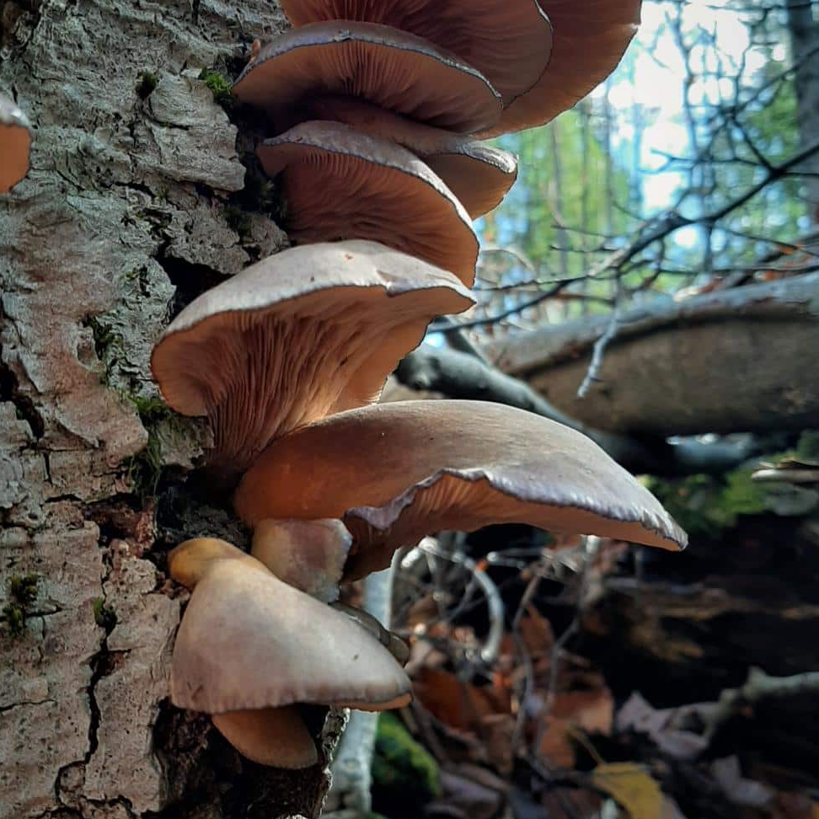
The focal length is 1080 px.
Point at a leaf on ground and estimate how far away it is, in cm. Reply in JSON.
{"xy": [639, 798], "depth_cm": 61.4}
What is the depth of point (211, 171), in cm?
26.5
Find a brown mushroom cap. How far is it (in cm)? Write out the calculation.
Location: (447, 479)
Edge pixels: (247, 472), (658, 502)
Apparent span = sqrt((658 - 247)^2 + (502 - 472)^2) = 412 px
True span: about 8.7 cm
Distance from the camera = focal length * true span / apparent span = 1080 * 8.7 / 412 = 22.8 cm
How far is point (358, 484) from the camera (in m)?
0.228
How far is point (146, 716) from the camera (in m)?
0.215
